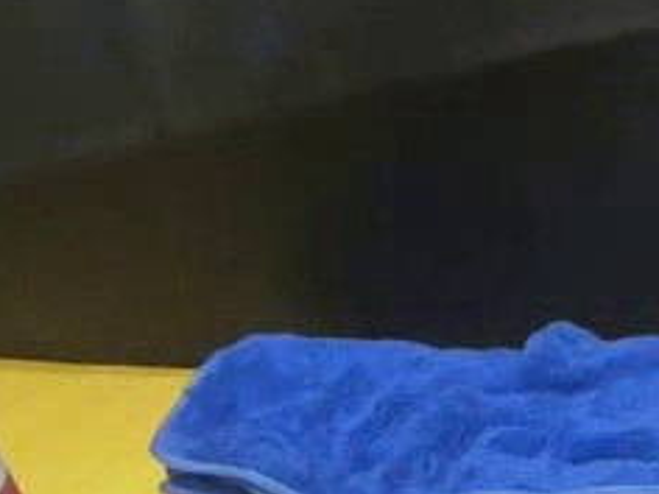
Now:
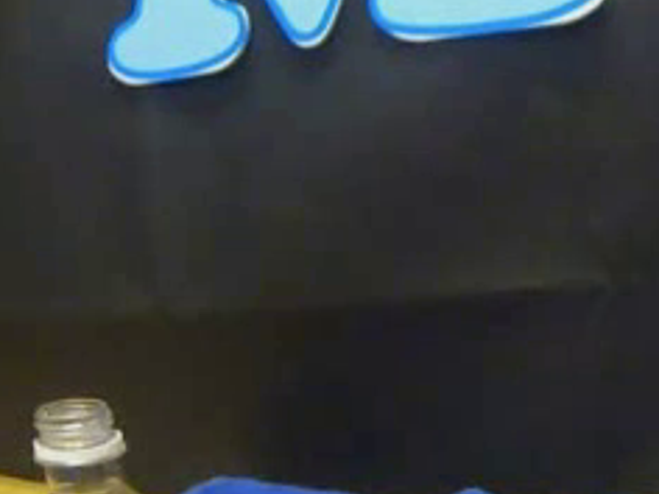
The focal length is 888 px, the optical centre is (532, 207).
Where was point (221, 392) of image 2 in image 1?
[253, 227]
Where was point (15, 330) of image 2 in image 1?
[32, 191]
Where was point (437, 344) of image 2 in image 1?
[495, 137]
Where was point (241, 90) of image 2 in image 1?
out of view
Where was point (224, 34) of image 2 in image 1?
out of view
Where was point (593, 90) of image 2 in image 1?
out of view
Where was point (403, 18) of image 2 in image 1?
out of view
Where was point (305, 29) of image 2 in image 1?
out of view
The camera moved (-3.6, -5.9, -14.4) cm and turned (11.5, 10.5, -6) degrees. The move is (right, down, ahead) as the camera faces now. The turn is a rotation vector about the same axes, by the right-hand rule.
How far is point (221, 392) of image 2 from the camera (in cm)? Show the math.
In image 1: (253, 227)
Lens distortion: too large to triangulate
Estimated depth ≈ 58.9 cm
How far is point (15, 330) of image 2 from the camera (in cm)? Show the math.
In image 1: (32, 191)
Lens distortion: too large to triangulate
Estimated depth ≈ 60.6 cm
